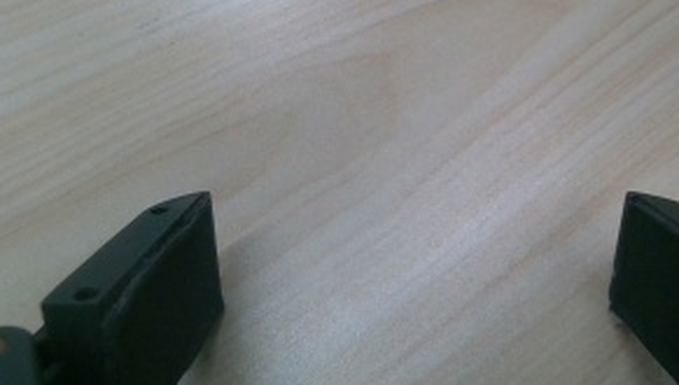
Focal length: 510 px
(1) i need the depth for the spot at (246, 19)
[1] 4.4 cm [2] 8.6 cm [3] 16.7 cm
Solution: 3
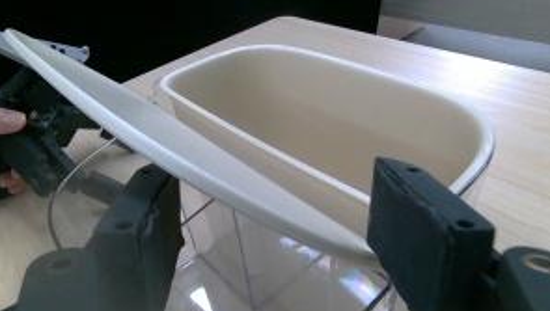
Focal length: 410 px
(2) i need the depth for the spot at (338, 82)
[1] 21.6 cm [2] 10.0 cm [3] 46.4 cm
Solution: 1
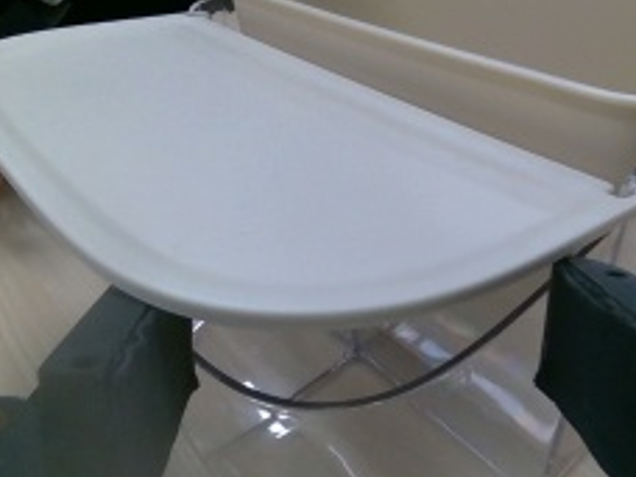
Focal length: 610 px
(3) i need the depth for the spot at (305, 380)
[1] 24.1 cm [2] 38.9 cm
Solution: 1
